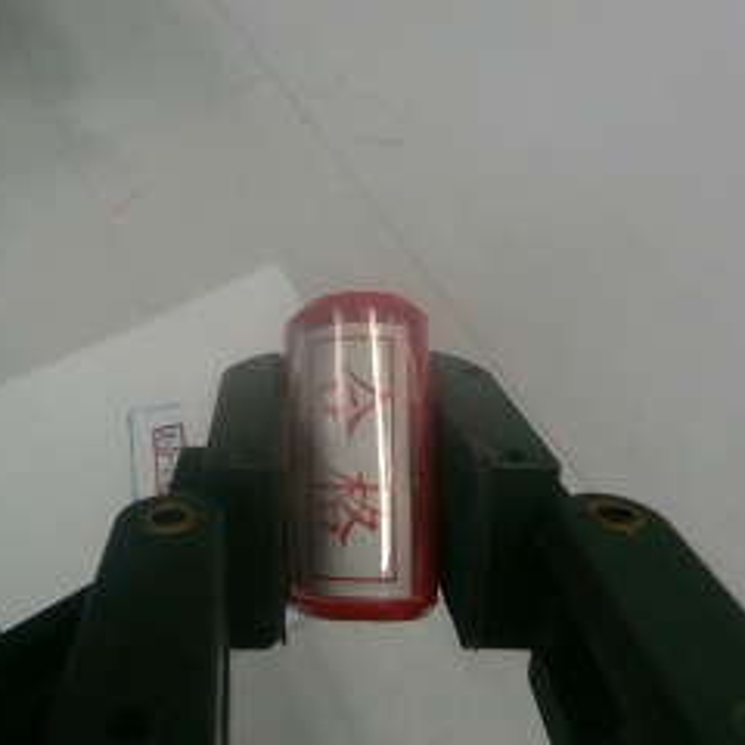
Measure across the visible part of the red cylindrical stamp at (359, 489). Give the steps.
Actual span ≈ 4.3 cm
Edge pixels: (353, 293), (363, 618)
Apparent span = √((363 - 353)² + (618 - 293)²) = 325 px
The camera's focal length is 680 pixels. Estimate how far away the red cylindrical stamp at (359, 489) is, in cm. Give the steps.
Depth = focal length · actual span / apparent span = 680 · 4.3 / 325 = 9.0 cm
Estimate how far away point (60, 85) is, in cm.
29.4
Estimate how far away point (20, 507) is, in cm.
19.8
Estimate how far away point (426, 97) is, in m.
0.279
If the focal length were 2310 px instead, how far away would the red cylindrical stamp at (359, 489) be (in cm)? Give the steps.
Depth = focal length · actual span / apparent span = 2310 · 4.3 / 325 = 30.6 cm
